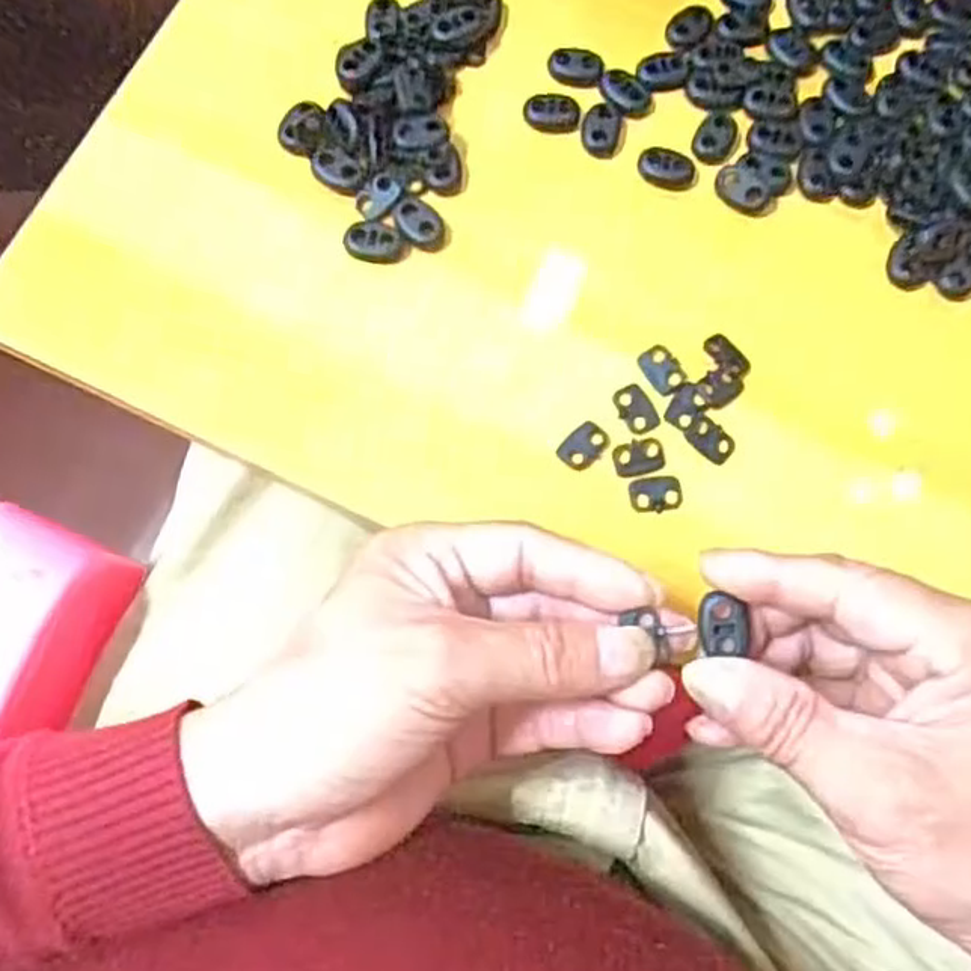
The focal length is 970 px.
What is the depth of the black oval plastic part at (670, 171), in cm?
37.4
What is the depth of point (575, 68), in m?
0.377
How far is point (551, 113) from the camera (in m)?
0.372
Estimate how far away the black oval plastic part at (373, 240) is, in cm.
36.2
